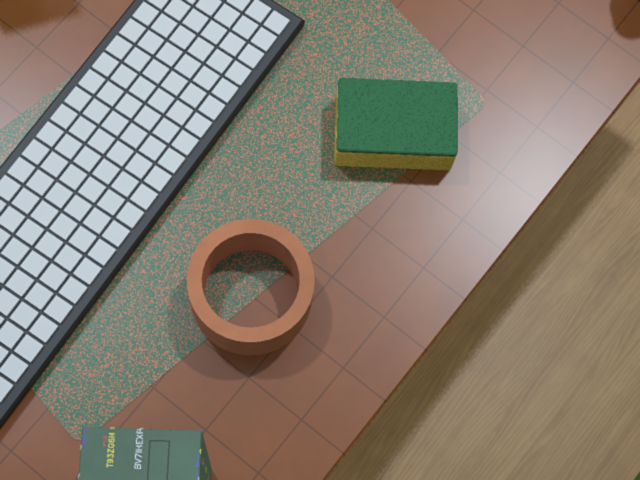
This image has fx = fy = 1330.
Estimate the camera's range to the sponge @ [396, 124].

108.5 cm or so.

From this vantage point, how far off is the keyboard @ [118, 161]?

About 108.8 cm from the camera.

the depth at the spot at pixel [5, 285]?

The depth is 105.7 cm.

